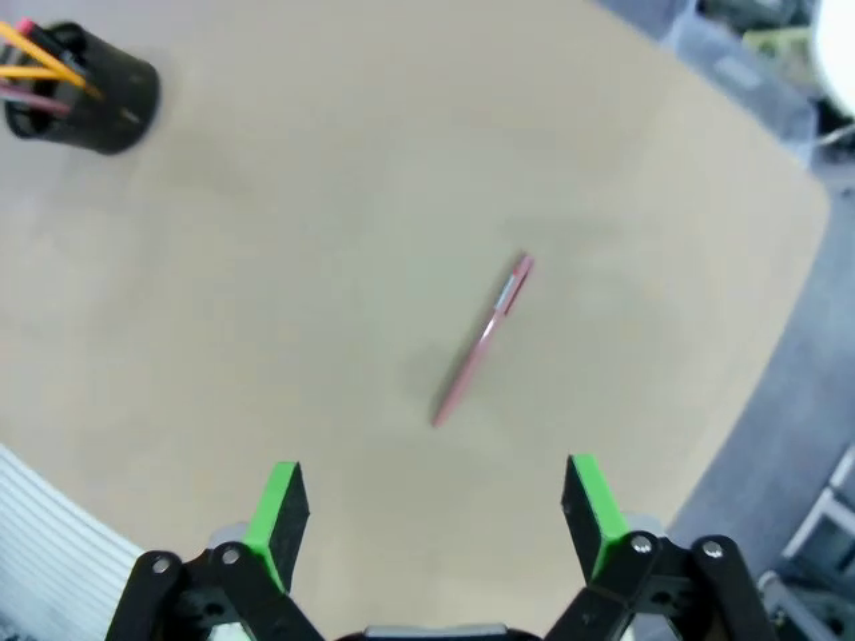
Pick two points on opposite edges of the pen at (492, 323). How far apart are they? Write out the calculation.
Actual size ≈ 13.7 cm
Endpoints: (437, 426), (528, 257)
Apparent size = √((528 - 437)² + (426 - 257)²) = 192 px
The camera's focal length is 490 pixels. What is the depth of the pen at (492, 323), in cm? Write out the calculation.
Distance = focal length × actual size / apparent size = 490 × 13.7 / 192 = 35.0 cm
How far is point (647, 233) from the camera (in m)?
0.328
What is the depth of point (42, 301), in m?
0.327
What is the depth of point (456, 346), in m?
0.342
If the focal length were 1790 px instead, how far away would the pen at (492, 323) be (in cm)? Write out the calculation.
Distance = focal length × actual size / apparent size = 1790 × 13.7 / 192 = 127.7 cm
